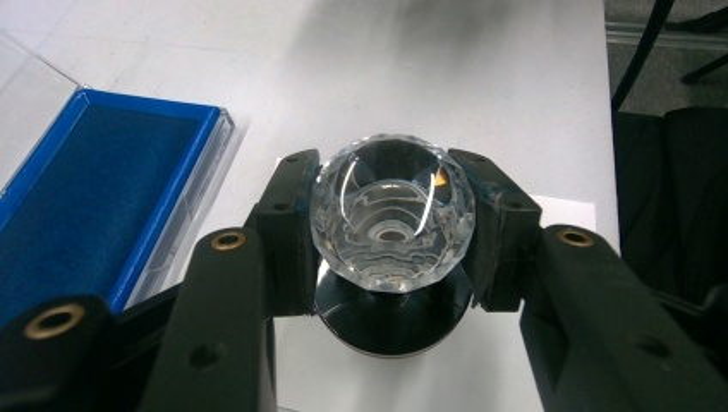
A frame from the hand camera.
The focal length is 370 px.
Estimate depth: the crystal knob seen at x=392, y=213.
Approximately 10 centimeters.
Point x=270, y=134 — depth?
Somewhere near 19 centimeters.
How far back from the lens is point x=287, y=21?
Roughly 23 centimeters from the viewpoint.
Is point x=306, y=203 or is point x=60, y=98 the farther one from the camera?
Point x=60, y=98 is more distant.
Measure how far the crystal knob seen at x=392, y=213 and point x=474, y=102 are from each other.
About 12 centimeters.
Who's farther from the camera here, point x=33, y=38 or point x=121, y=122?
Point x=33, y=38, it's more distant.
